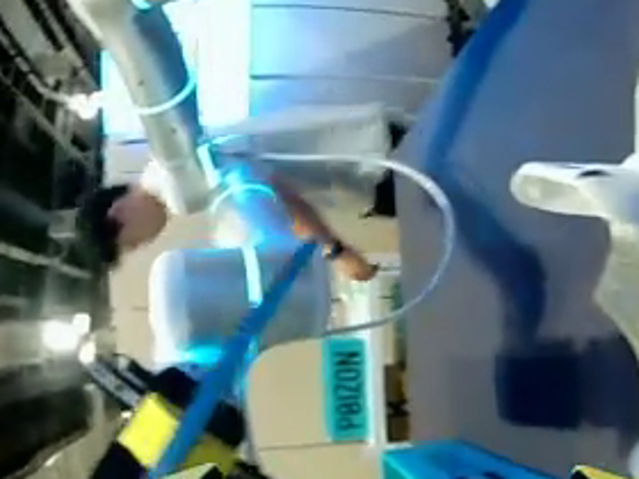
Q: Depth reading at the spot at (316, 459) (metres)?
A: ~2.39 m
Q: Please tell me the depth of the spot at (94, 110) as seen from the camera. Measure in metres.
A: ~6.65 m
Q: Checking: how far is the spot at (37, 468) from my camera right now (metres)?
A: ~4.93 m
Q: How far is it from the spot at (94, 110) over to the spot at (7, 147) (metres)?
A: ~1.92 m
